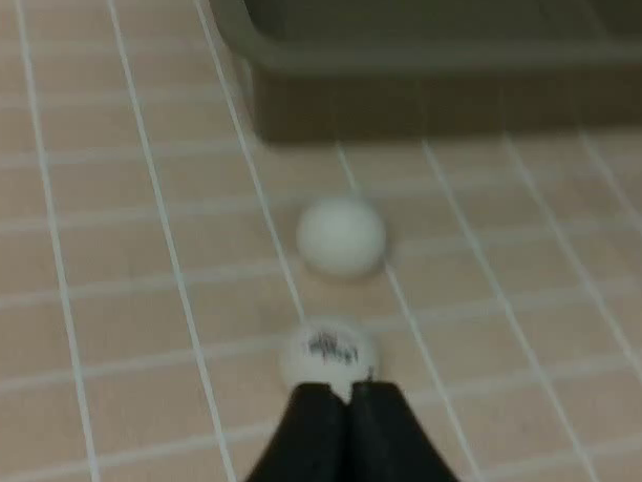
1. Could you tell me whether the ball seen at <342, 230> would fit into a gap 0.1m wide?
Yes
